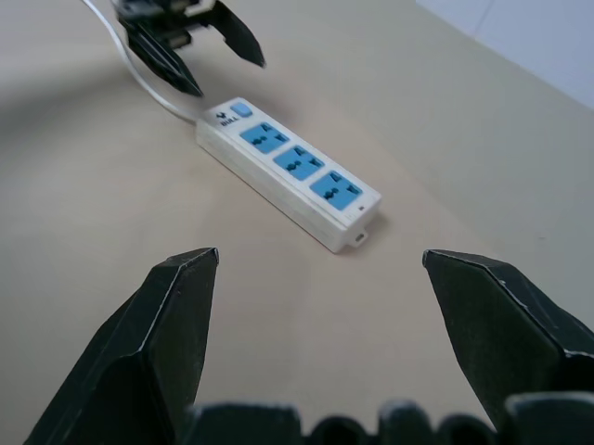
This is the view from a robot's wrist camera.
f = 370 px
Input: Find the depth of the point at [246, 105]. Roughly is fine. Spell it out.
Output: thirty-five centimetres
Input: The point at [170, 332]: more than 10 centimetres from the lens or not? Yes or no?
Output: no
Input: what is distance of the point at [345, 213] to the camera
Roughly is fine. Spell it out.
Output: twenty-nine centimetres
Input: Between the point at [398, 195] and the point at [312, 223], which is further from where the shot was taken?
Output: the point at [398, 195]
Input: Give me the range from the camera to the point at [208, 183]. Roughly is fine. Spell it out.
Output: thirty-two centimetres
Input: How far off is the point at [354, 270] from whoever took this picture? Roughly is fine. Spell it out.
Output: twenty-nine centimetres
